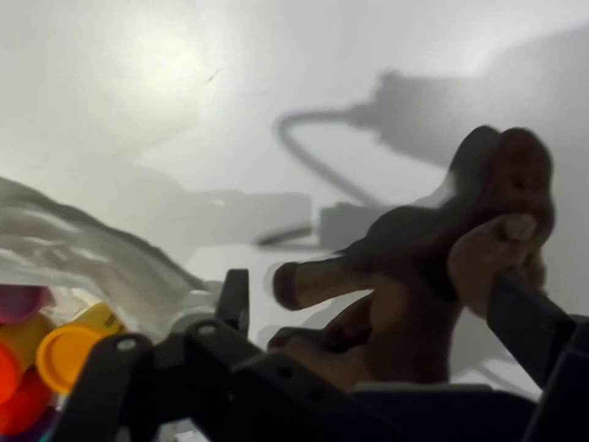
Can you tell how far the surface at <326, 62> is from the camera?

29.0 cm

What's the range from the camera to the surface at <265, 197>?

31.7 cm

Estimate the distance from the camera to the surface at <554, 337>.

12.5 cm

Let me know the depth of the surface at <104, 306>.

32.4 cm

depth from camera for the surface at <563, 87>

29.3 cm

